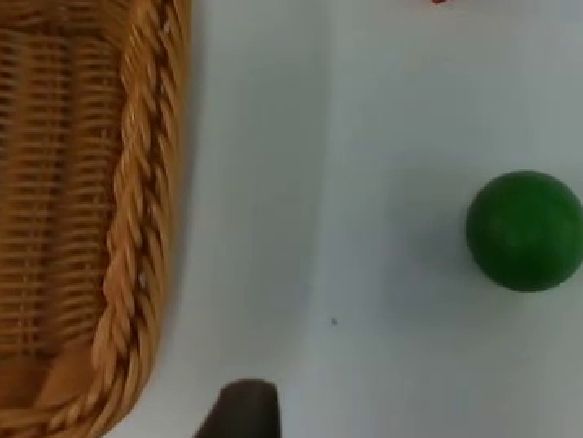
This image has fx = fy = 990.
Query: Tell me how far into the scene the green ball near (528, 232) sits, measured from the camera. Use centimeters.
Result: approximately 34.3 centimeters
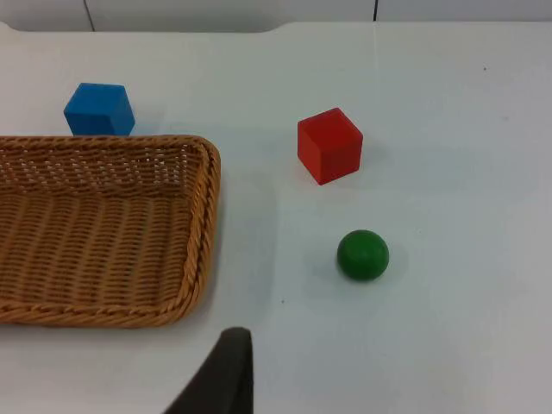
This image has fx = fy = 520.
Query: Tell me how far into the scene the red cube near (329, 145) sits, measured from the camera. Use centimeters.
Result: approximately 50.0 centimeters
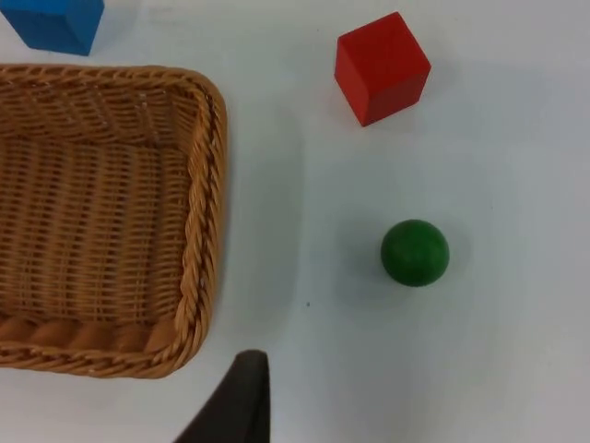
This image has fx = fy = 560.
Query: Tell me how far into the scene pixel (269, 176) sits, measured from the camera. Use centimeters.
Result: approximately 41.2 centimeters
